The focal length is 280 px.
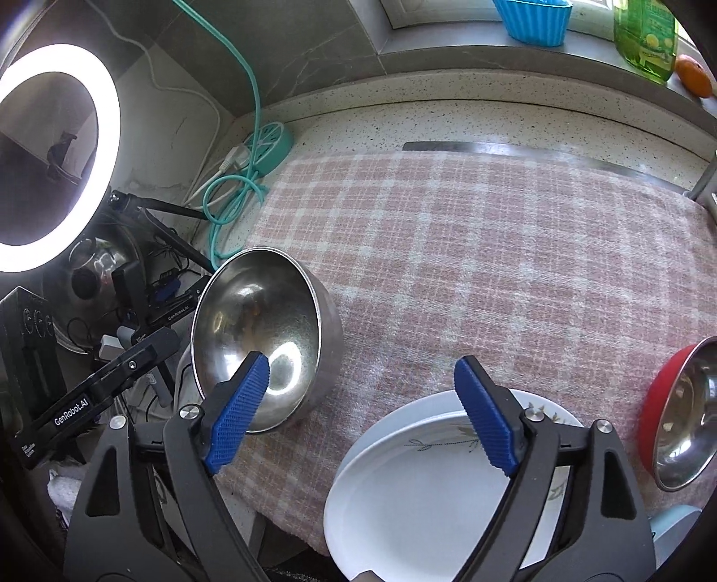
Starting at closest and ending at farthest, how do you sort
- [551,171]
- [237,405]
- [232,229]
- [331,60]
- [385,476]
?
[237,405] → [385,476] → [551,171] → [331,60] → [232,229]

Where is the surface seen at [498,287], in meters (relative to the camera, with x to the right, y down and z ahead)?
(0.107, 0.003, 0.195)

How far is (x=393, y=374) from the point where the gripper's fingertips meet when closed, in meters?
0.089

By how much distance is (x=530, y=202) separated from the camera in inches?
8.00

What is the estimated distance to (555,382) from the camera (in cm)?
15.3

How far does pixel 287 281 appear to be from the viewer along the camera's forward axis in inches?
8.40

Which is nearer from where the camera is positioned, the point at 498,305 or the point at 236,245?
the point at 498,305

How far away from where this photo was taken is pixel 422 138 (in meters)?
0.314

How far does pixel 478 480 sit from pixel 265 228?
32.8cm

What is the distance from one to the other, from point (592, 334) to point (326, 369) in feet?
0.645

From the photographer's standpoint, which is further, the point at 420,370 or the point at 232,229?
the point at 232,229

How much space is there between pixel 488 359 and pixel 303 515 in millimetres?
227

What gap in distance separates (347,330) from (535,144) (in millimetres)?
300

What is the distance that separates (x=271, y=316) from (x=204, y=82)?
1.681 feet

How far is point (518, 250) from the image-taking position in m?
0.196

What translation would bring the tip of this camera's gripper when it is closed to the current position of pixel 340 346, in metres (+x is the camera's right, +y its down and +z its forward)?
(-0.014, 0.008, 0.060)

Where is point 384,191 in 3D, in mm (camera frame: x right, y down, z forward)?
(25, -93, 269)

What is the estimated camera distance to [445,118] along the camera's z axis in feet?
1.020

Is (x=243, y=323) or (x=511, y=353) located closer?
(x=511, y=353)

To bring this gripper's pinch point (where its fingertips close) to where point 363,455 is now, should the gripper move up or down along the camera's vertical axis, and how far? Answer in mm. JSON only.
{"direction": "down", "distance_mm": 65}

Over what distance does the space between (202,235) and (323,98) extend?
1.065ft

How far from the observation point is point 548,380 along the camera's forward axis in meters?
0.156

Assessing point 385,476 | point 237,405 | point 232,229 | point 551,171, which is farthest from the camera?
point 232,229

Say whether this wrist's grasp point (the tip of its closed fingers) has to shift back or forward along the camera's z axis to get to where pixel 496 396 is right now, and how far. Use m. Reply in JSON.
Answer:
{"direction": "back", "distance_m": 0.049}

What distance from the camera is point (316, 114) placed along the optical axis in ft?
1.401

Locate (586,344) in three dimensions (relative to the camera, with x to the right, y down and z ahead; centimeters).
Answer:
(16.8, 4.5, 15.0)

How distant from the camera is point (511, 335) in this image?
0.585 ft
